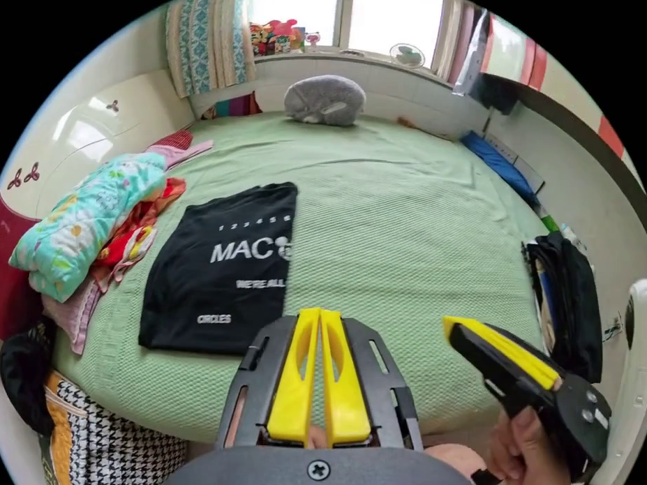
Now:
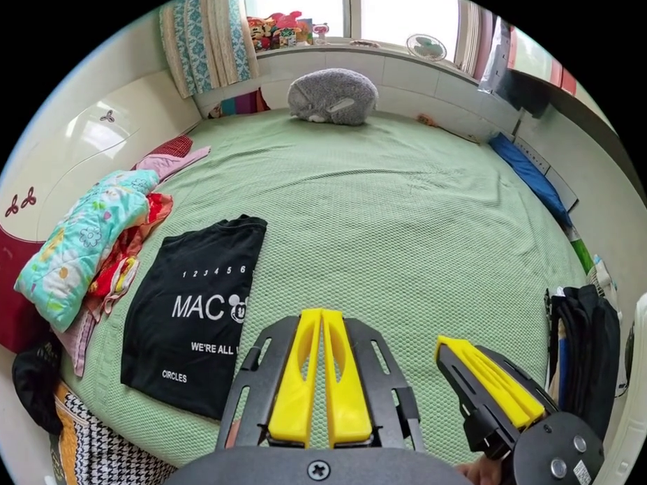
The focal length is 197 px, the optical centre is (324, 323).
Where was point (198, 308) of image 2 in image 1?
[244, 250]
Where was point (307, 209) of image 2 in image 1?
[327, 184]
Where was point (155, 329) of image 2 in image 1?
[190, 277]
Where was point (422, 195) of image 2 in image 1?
[414, 178]
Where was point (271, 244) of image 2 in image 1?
[303, 206]
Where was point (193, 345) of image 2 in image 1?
[239, 283]
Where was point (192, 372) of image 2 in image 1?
[239, 310]
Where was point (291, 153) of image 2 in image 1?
[297, 145]
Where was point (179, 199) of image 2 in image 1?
[192, 181]
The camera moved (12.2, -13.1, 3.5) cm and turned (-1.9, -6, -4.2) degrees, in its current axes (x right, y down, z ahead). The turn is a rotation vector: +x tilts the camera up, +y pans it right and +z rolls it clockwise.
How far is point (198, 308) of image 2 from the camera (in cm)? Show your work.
Same point in image 1: (244, 250)
Lens distortion: too large to triangulate
Estimated depth ~ 31.3 cm
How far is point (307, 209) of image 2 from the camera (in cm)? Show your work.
Same point in image 1: (327, 184)
Lens distortion: too large to triangulate
Estimated depth ~ 41.0 cm
